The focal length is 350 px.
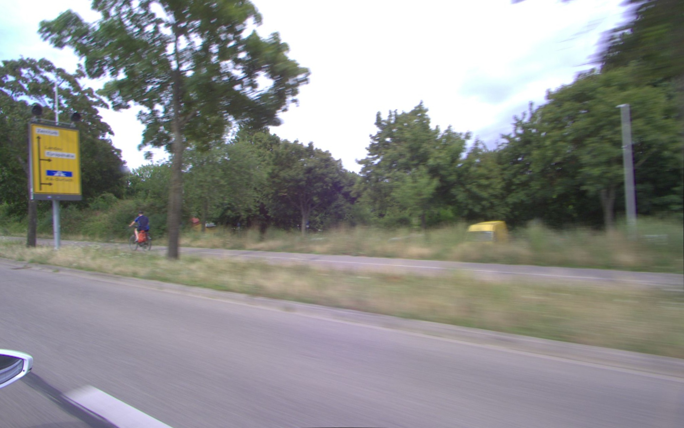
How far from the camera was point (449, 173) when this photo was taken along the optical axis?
23.9 meters

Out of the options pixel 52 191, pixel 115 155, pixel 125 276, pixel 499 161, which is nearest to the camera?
pixel 125 276

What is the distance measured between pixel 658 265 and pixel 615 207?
17.7 metres

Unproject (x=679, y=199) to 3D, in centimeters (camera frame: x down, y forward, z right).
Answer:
(-113, 1940, 1872)

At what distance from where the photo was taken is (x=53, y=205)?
37.0m

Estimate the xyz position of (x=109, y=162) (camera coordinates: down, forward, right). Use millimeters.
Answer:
(-3107, 19372, -12872)

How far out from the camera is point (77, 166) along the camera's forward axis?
52.1 ft

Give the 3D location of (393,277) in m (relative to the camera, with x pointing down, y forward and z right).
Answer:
(1.14, 7.26, 1.06)

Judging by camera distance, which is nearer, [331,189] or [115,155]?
[115,155]

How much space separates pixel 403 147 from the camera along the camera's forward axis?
82.3 feet

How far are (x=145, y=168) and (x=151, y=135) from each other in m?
67.5

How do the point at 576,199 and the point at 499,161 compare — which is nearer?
the point at 576,199

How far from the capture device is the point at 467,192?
92.4 ft

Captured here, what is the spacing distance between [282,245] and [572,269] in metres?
11.0

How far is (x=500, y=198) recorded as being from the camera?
2915 centimetres

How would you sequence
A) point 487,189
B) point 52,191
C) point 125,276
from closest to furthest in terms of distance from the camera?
point 125,276
point 52,191
point 487,189

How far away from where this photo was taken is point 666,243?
9257 millimetres

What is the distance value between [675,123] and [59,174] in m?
29.7

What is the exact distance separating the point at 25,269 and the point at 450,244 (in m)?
14.5

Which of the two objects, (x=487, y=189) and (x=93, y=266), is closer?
(x=93, y=266)

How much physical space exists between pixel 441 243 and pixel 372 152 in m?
17.1

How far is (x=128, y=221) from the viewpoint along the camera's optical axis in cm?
2440

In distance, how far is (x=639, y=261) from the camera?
29.3ft
